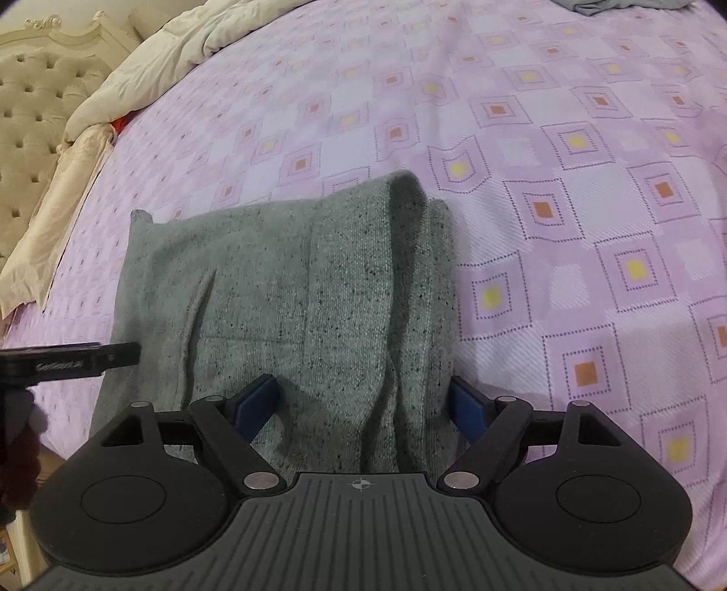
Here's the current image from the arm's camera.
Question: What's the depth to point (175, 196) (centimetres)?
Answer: About 32.9 cm.

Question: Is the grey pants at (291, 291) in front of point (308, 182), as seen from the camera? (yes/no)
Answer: Yes

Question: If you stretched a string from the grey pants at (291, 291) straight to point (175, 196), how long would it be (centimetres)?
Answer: About 27.6 cm apart.

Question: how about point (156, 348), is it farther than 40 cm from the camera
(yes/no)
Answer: No

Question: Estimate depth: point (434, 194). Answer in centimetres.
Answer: It's 17.7 cm away.

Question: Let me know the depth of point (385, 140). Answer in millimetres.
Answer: The depth is 211 mm.

